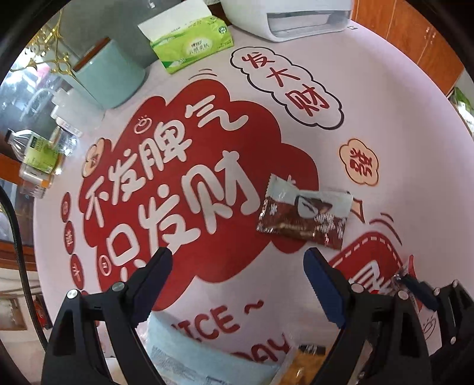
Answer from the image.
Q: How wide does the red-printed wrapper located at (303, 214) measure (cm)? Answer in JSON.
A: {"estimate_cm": 4.2}
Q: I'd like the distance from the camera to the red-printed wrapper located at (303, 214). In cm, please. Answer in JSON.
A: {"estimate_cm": 14.6}
